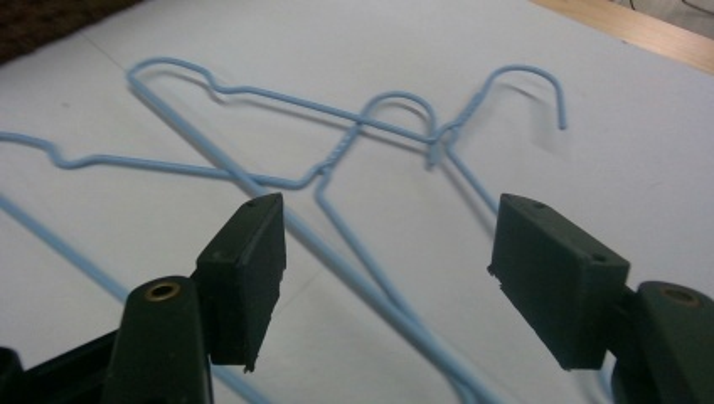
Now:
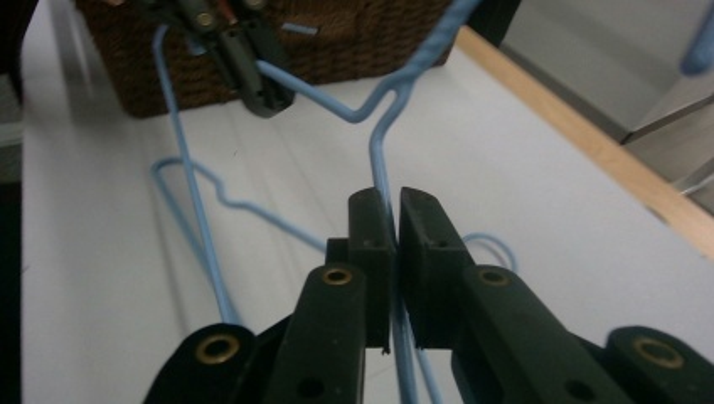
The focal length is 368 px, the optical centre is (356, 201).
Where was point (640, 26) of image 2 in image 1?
out of view
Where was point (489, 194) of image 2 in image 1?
[388, 52]
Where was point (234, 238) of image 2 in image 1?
[92, 200]
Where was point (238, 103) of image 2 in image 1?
[52, 47]
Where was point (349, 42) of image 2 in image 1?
out of view
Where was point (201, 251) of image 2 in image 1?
[51, 230]
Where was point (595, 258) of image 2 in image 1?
[519, 80]
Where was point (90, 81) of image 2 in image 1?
out of view
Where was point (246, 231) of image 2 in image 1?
[105, 187]
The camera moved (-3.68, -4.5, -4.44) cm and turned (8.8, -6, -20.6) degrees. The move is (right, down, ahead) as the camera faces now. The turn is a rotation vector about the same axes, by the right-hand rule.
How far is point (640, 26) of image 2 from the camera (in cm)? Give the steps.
Same point in image 1: out of view, so can't triangulate
Depth ≈ 135.8 cm
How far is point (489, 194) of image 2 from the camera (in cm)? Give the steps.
Same point in image 1: (388, 52)
Lens distortion: small
Without the rotation = (388, 52) rotated by (-8.8, 6, 20.6) degrees = (464, 138)
Parallax in y = 138 - 194 = -56 px
Pixels from centre = 138 - 201 = -63 px
Depth = (focal length * move down - pixels from centre * move ahead) / parallax = (368 * (-4.5) - (-63) * (-4.44)) / (-56) = (-1656 - 279.72) / (-56) = -1935.72 / (-56) = 34.6 cm
